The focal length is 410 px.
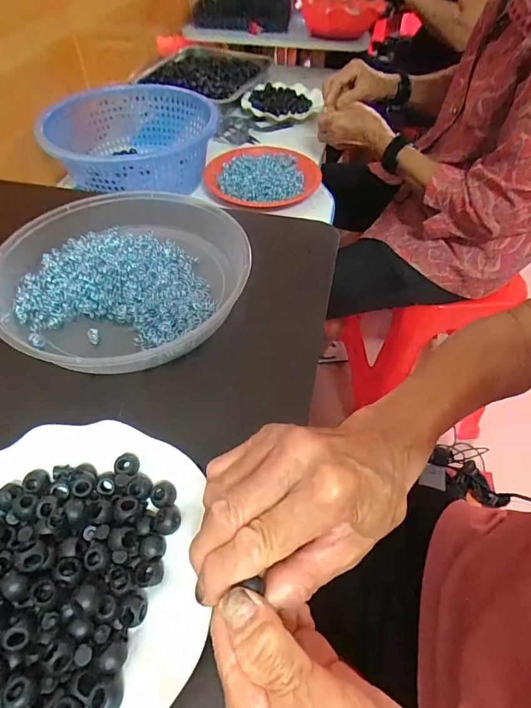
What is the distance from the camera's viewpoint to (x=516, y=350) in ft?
1.045

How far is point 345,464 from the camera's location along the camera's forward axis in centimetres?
19.3

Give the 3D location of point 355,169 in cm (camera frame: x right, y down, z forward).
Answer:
(22.1, -45.3, 101.9)

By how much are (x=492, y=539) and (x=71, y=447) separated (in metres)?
0.362

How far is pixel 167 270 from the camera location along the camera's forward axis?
406mm

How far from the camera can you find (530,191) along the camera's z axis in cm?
57.0

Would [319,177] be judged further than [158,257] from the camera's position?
Yes

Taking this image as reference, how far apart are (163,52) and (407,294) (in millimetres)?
1256

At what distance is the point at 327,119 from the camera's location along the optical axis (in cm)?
69.1

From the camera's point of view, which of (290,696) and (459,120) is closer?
(290,696)

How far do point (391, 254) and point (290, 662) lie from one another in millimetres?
669

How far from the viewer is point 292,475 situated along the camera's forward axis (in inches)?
7.66

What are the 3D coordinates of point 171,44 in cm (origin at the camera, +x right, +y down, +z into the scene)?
(-29.7, -97.5, 130.9)

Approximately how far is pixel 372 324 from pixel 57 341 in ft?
3.469

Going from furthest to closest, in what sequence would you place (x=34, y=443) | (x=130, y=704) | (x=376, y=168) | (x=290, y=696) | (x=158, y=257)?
1. (x=376, y=168)
2. (x=158, y=257)
3. (x=34, y=443)
4. (x=130, y=704)
5. (x=290, y=696)

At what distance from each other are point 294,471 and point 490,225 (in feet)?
2.007

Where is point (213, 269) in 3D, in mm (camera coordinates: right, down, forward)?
(-54, -86, 425)

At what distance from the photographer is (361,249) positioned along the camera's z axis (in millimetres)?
754

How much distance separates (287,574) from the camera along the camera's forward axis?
19.5 centimetres

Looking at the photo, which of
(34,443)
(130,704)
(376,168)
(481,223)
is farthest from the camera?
(376,168)

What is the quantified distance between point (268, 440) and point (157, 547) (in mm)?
96

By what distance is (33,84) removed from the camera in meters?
0.776

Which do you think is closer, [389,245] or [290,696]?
[290,696]
